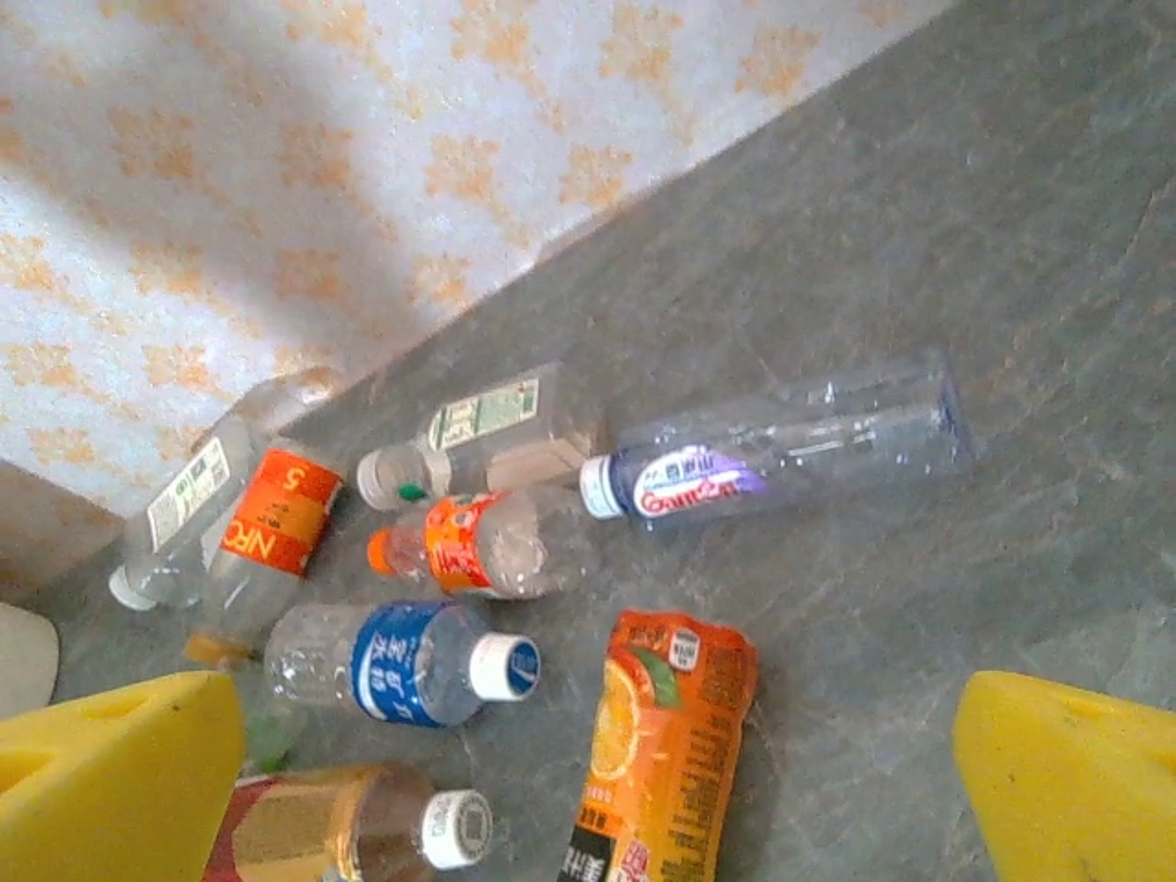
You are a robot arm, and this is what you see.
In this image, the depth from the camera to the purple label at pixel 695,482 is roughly 33.2 cm.
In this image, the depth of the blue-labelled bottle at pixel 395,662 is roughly 34.8 cm.
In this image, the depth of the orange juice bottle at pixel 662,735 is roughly 27.2 cm.
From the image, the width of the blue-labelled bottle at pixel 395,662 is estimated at 6.0 cm.
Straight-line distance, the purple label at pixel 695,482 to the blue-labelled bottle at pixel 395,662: 16.9 cm.
